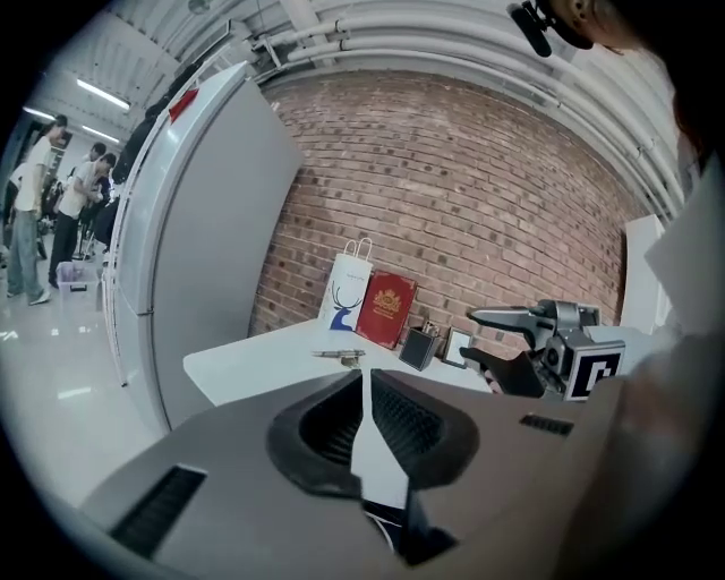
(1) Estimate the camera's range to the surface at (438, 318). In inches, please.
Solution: 26.3 in
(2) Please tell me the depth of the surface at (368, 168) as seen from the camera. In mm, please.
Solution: 727 mm
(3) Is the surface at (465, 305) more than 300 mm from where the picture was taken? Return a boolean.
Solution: true
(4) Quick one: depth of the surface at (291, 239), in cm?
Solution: 80.3 cm
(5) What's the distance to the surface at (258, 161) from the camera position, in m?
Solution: 0.500 m
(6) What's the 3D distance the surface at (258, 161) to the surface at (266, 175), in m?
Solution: 0.070 m
